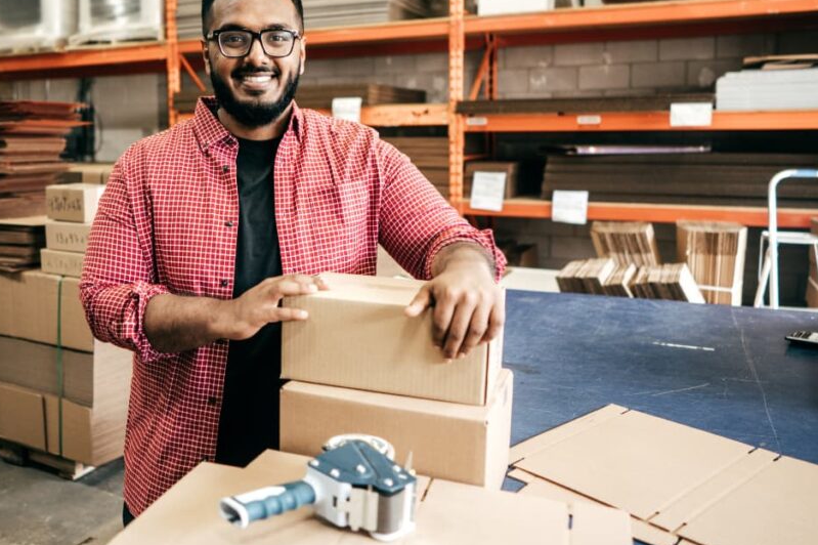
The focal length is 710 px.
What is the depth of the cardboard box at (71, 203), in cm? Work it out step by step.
Edge pixels: (45, 190), (104, 190)
Real size: about 24.8 cm
Size in pixels = 104 - 45 = 59 px
Depth = focal length * real size / size in pixels = 710 * 24.8 / 59 = 298.4 cm
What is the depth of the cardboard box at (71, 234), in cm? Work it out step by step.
Edge pixels: (45, 236), (88, 236)
Real size: about 18.3 cm
Size in pixels = 88 - 45 = 43 px
Depth = focal length * real size / size in pixels = 710 * 18.3 / 43 = 302.2 cm
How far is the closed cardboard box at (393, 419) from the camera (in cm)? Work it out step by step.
Edge pixels: (280, 422), (511, 430)
Real size: about 31.6 cm
Size in pixels = sqrt((511 - 280)^2 + (430 - 422)^2) = 231 px
Depth = focal length * real size / size in pixels = 710 * 31.6 / 231 = 97.1 cm
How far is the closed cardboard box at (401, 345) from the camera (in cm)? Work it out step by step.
Edge pixels: (282, 326), (502, 357)
Real size: about 31.5 cm
Size in pixels = sqrt((502 - 282)^2 + (357 - 326)^2) = 222 px
Depth = focal length * real size / size in pixels = 710 * 31.5 / 222 = 100.7 cm
